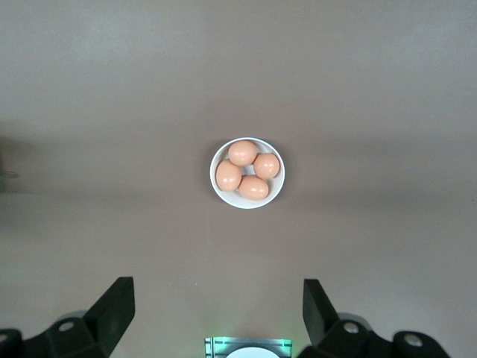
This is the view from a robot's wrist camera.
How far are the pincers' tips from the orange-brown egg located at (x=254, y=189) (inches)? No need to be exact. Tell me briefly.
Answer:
About 12 inches from the orange-brown egg located at (x=254, y=189).
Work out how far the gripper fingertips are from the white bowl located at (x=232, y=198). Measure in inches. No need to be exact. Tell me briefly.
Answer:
Around 13 inches, I'd say.
